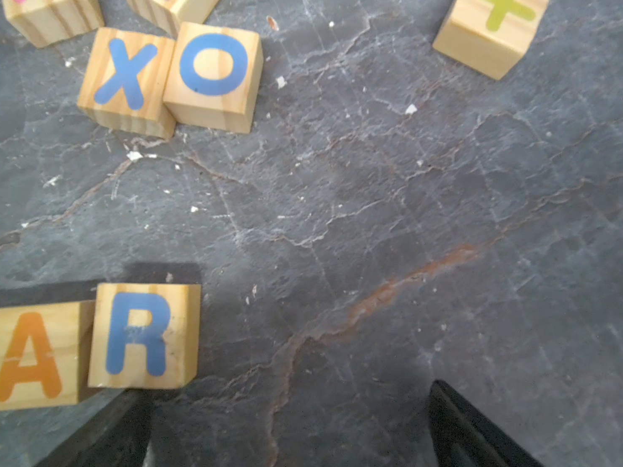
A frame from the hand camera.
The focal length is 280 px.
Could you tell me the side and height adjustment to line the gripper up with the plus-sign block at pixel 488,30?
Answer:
7.0 cm to the right and 10.7 cm up
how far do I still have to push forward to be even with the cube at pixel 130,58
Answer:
5.4 cm
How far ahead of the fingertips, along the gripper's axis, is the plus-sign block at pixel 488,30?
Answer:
6.1 cm
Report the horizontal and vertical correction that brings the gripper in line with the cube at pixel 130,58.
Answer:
5.8 cm to the left and 9.8 cm up
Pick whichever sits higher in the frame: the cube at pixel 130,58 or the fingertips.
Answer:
the cube at pixel 130,58
